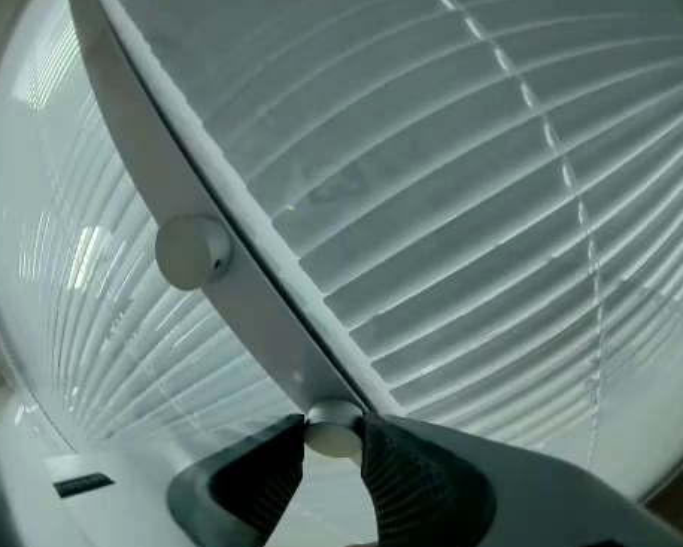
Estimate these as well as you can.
How far are the small round white knob at pixel column 334, row 432 and the surface at column 170, row 441 from each other?
Answer:
249 millimetres
Estimate how far from the lens the small round white knob at pixel column 334, row 432 is.
Answer:
90 millimetres
Let me check the distance from the surface at column 154, row 178 to the surface at column 211, row 245.
Answer:
65 millimetres
Checking: how far is the surface at column 343, row 400 from my camera right now?
Answer:
107 millimetres
Could you tell me how far apart the surface at column 312, row 359 and the surface at column 252, row 331 really are?
Answer:
31 millimetres
The surface at column 209, row 449 and the surface at column 154, row 178: which is further from the camera?
Answer:
the surface at column 209, row 449
